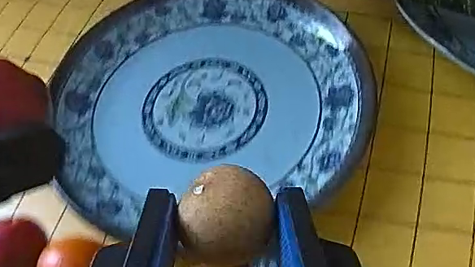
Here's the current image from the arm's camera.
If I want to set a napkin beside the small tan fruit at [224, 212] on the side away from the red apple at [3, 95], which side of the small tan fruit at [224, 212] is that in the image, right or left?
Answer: right
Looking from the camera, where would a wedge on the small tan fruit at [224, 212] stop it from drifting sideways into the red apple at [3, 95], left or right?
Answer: left
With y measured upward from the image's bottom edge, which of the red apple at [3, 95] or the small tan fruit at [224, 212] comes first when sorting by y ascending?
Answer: the small tan fruit
